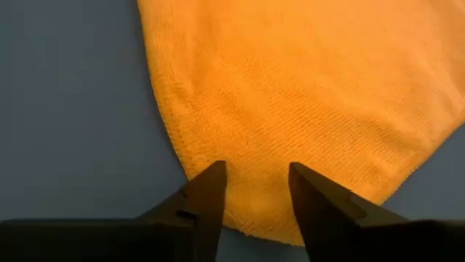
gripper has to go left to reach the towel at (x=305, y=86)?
no
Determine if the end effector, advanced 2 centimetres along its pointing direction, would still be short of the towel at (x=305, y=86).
yes
